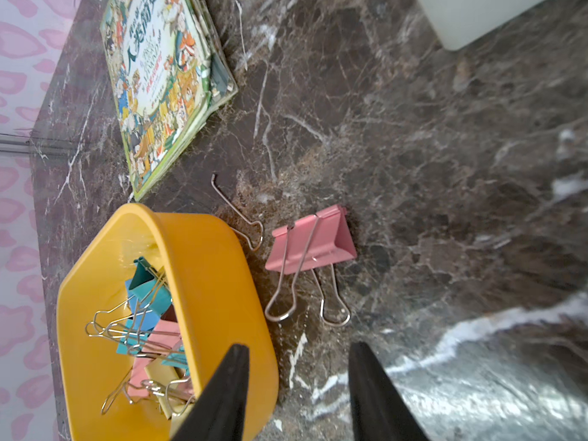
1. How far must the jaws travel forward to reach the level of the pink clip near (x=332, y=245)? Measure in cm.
5.4 centimetres.
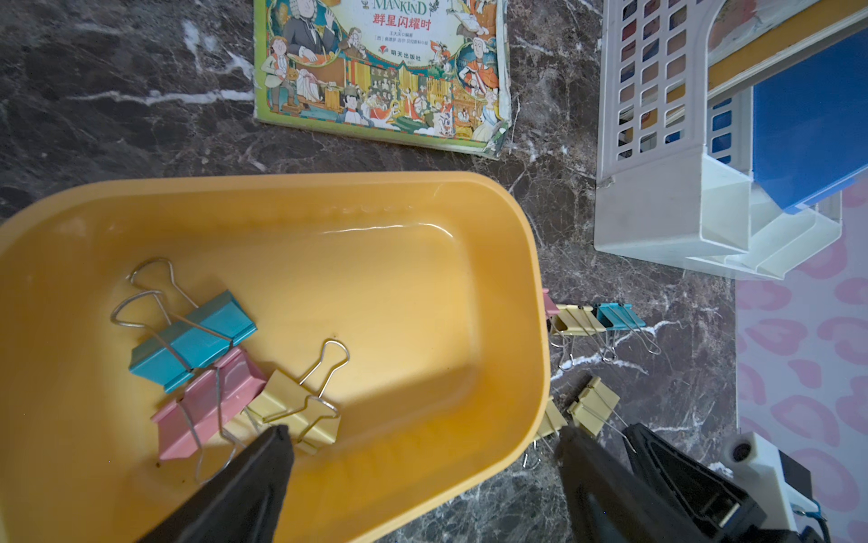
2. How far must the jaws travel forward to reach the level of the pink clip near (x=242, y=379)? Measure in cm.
5.5 centimetres.
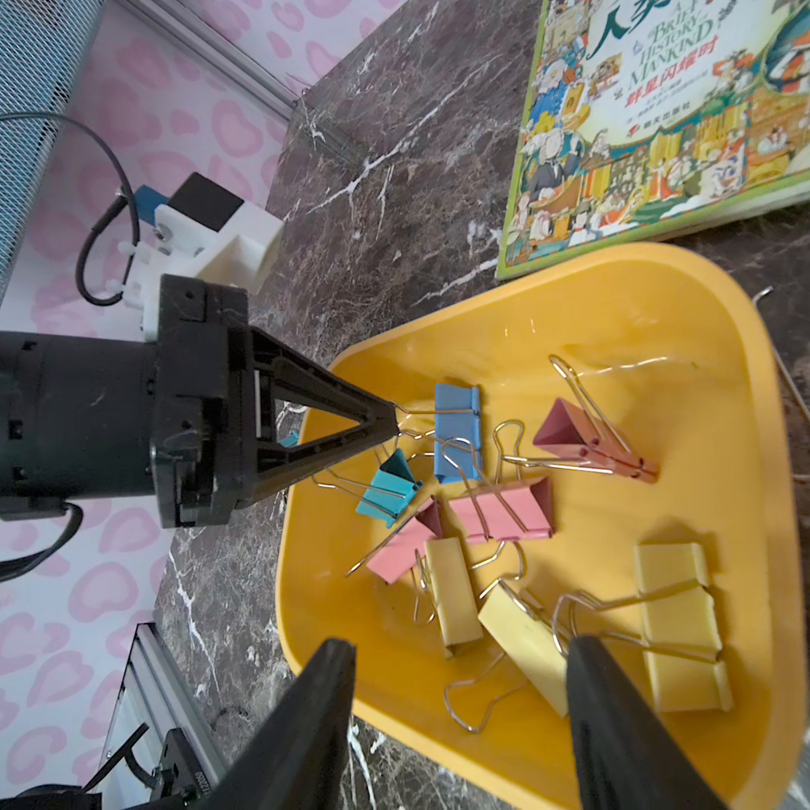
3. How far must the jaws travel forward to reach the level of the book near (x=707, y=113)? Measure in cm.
17.7 centimetres.
